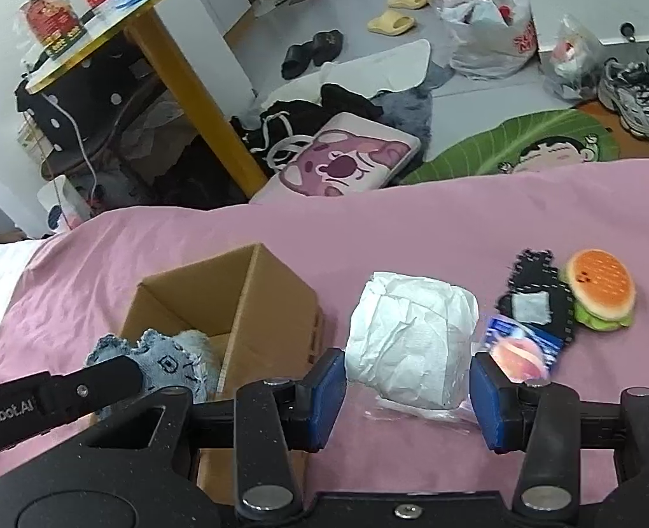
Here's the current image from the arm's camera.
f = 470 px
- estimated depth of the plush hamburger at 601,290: 27 cm.
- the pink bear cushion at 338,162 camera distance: 114 cm.
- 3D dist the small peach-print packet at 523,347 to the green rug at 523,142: 91 cm.
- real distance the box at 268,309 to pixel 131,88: 130 cm.
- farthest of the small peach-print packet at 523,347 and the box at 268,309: The box.
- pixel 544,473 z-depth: 6 cm.
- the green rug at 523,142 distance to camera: 104 cm.
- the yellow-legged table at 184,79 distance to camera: 99 cm.
